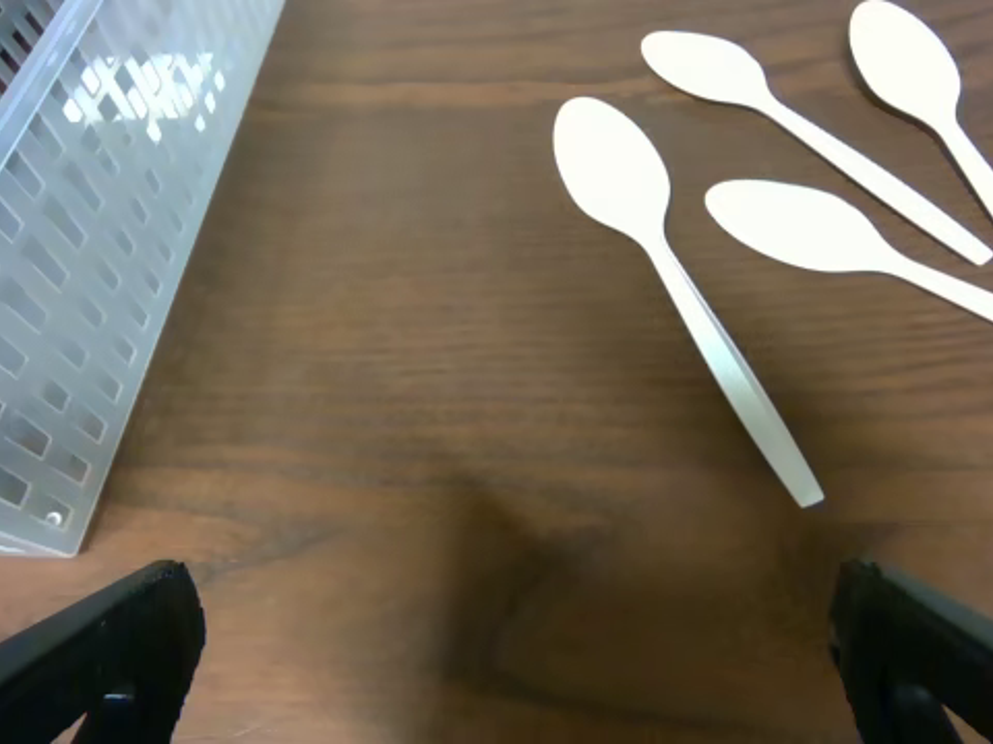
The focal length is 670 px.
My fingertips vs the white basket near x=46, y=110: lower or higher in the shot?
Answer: In the shot, the fingertips appear lower than the white basket near x=46, y=110.
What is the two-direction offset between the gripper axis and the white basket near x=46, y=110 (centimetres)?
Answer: Move 12.2 centimetres to the left and 6.0 centimetres up.
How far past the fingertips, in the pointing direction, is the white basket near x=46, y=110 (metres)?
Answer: Around 0.116 metres to go.
